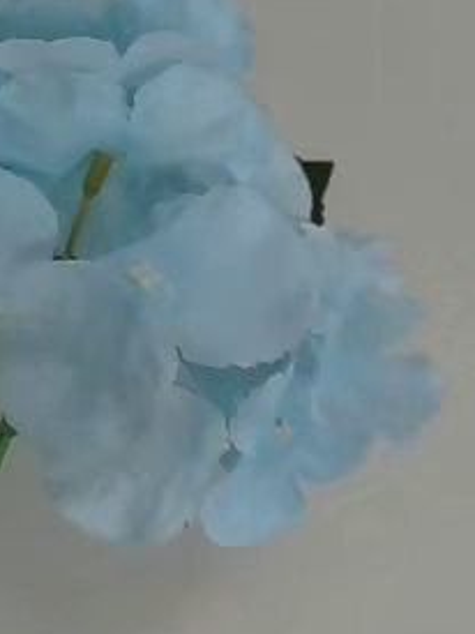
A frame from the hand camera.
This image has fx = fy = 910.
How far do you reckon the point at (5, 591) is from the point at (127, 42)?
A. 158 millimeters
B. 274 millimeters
A. 158 millimeters
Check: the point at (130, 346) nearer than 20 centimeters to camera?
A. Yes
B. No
A. Yes
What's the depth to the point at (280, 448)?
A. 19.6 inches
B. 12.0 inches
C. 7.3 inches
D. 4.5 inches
C. 7.3 inches
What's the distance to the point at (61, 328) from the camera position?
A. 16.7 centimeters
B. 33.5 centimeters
A. 16.7 centimeters
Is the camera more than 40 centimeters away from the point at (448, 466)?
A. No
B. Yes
A. No
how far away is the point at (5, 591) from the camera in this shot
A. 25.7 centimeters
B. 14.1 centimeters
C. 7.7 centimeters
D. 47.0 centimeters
A. 25.7 centimeters
